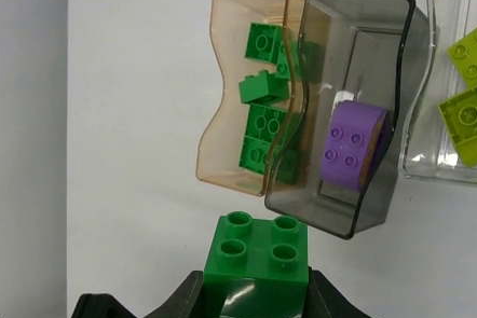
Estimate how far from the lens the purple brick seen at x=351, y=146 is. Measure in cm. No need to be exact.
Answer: approx. 30cm
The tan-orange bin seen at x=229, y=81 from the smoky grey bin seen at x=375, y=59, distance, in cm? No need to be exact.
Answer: approx. 13cm
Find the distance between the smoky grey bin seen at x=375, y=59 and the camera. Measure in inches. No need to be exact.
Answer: approx. 13in
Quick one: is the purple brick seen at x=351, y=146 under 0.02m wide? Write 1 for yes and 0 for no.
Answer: 0
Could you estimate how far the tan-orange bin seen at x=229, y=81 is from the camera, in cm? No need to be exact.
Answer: approx. 38cm
